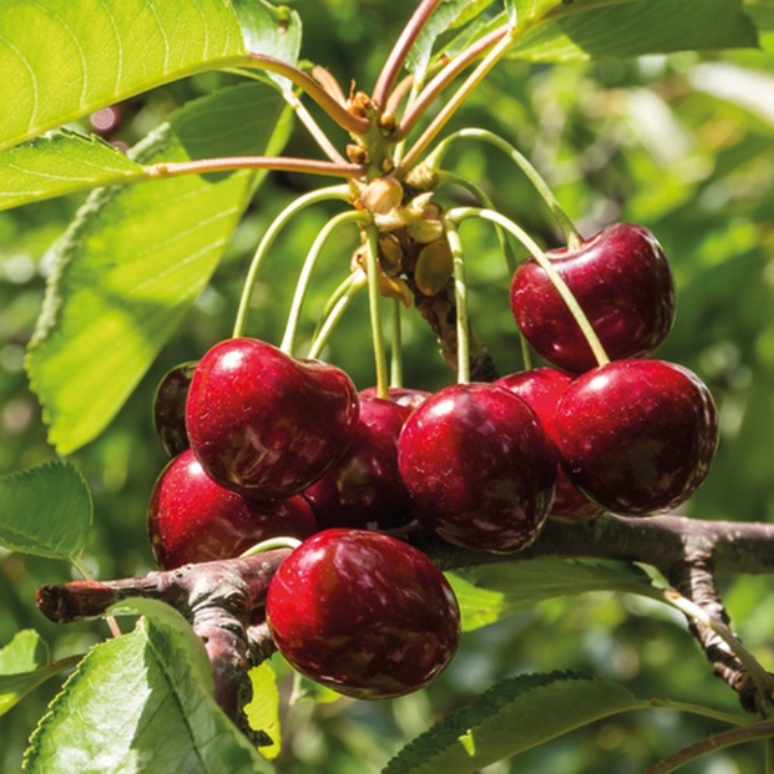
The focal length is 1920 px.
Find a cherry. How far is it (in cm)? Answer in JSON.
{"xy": [362, 613], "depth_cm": 24.2}
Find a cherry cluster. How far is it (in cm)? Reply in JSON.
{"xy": [429, 463], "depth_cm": 25.6}
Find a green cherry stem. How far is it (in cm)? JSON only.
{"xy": [501, 241], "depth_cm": 31.1}
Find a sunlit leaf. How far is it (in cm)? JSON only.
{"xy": [28, 511], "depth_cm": 26.4}
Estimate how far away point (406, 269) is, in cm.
29.9
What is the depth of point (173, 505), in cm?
27.2
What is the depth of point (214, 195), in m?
0.34
